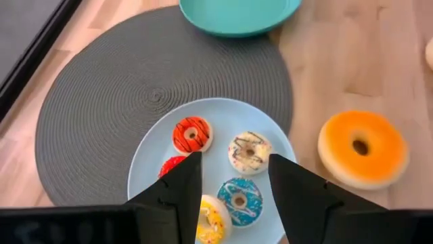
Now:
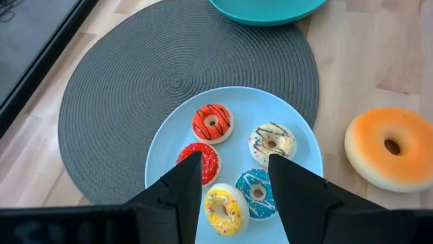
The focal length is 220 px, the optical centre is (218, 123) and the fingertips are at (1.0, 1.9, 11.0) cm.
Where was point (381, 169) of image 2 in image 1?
[351, 169]
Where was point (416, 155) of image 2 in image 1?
[381, 153]
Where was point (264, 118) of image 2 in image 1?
[241, 128]
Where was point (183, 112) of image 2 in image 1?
[162, 126]
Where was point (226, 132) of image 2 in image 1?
[206, 143]
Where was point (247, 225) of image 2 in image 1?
[231, 233]
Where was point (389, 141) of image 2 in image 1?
[357, 143]
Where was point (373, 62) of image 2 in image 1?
[340, 68]
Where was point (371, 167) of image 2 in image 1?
[343, 168]
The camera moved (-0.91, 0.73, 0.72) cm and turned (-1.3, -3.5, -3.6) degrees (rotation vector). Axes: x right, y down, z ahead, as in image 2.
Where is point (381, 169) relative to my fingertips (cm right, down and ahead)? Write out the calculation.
In image 1: (351, 169)
Lens distortion: small
With the camera's turn undone = (351, 169) rotated by (1.3, 3.5, 3.6) degrees = (366, 174)
Disparity in x = 366 - 381 = -15 px
Pixels from centre = 366 - 218 = 148 px
Depth = (focal length × move right - pixels from centre × move ahead) / disparity = (220 × (-0.91) - 148 × 0.72) / (-15) = (-200.2 - 106.56) / (-15) = -306.76 / (-15) = 20.5 cm
Right of the camera ≈ 15.4 cm
Down from the camera ≈ 4.3 cm
From the fingertips = (right, down, depth) - fingertips = (15.4, 4.3, 20.5) - (1.0, 1.9, 11.0) = (14.4, 2.4, 9.5) cm
If I closed now, would that point be between the fingertips? no
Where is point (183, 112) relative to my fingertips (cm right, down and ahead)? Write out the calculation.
In image 1: (162, 126)
Lens distortion: small
With the camera's turn undone = (162, 126) rotated by (1.3, 3.5, 3.6) degrees = (176, 118)
Disparity in x = 176 - 183 = -7 px, too small to triangulate
Depth ≈ 26.8 cm
Right of the camera = (x - centre x) × depth / focal length = (183 - 218) × 26.8 / 220 = -4.3 cm
Down from the camera = (y - centre y) × depth / focal length = (112 - 123) × 26.8 / 220 = -1.3 cm
From the fingertips = (right, down, depth) - fingertips = (-4.3, -1.3, 26.8) - (1.0, 1.9, 11.0) = (-5.3, -3.2, 15.8) cm
If I closed now, would that point be between the fingertips? no
